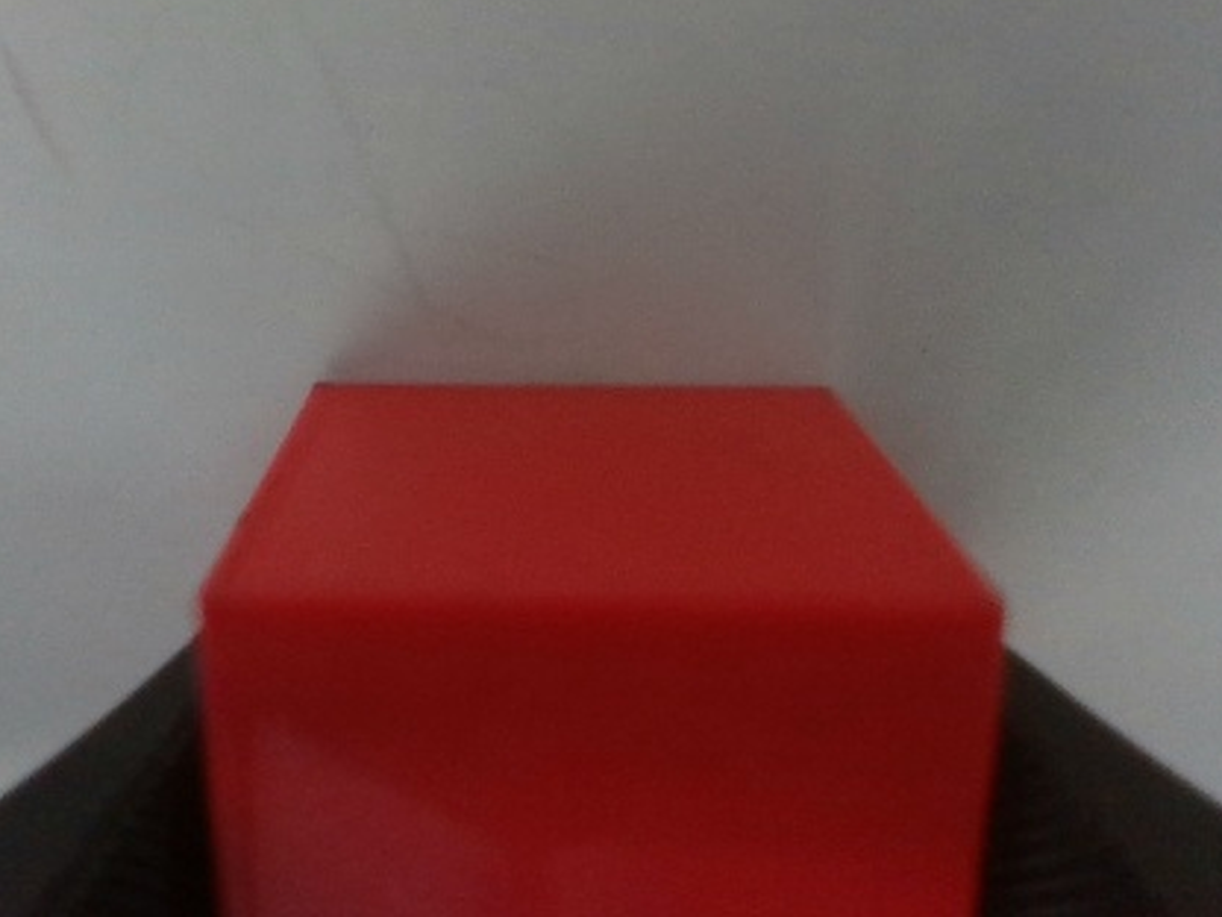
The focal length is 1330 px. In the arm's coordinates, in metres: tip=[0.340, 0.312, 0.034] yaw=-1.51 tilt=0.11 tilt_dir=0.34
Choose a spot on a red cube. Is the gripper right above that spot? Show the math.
Red cube: at (597, 627)
Where the gripper would land: (582, 640)
Error right in the picture ~ -0.001 m
Error up in the picture ~ 0.023 m
Picture right, in the arm's axes = (cos(yaw), sin(yaw)) = (cos(-1.51), sin(-1.51)) = (0.061, -0.998)
Picture up, in the arm's axes = (-sin(yaw), cos(yaw)) = (0.998, 0.061)
Move = error right * picture right + error up * picture up = -0.001 * (0.061, -0.998) + 0.023 * (0.998, 0.061) = (0.023, 0.002) m
Target = tip + move = (0.340, 0.312) + (0.023, 0.002) = (0.363, 0.314) m
Length of the move = sqrt(0.023**2 + 0.002**2) = 0.023 m
Lined up (within 0.02 m)? 0.023 >= 0.02, so no
